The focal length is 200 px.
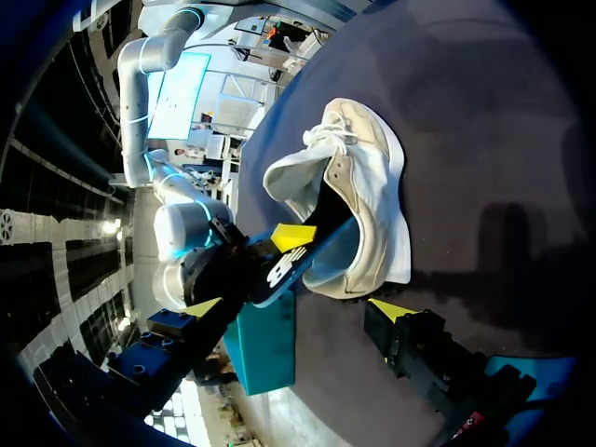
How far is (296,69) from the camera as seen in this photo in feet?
6.157

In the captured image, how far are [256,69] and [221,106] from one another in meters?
1.071

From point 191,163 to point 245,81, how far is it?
7.121 feet

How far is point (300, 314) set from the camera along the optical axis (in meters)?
0.424

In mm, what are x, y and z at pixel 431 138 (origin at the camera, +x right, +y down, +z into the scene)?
(160, -106, 174)

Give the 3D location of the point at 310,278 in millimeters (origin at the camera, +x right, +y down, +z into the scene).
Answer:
(15, 52, 196)

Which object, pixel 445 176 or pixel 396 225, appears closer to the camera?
pixel 445 176

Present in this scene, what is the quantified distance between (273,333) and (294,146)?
46.6 centimetres

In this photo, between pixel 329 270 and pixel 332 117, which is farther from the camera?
pixel 332 117

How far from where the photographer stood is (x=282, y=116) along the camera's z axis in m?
0.561

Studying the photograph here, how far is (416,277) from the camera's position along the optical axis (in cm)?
19.6

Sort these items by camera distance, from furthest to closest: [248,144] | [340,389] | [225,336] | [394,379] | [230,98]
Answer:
[230,98] > [248,144] > [225,336] > [340,389] > [394,379]

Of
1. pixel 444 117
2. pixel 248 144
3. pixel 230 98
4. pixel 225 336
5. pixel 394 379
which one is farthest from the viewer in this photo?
pixel 230 98

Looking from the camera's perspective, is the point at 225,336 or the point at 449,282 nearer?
the point at 449,282

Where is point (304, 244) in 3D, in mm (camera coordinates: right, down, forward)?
(8, 15, 180)

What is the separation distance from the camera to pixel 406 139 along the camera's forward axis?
207 millimetres

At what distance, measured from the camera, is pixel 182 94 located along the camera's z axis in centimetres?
143.6

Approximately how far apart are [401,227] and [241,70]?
401.9cm

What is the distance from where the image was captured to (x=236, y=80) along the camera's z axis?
2631 millimetres

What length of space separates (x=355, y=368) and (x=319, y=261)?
0.219 meters

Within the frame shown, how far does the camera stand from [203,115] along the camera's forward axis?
10.677 feet

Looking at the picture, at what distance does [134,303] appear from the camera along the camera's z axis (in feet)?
18.690
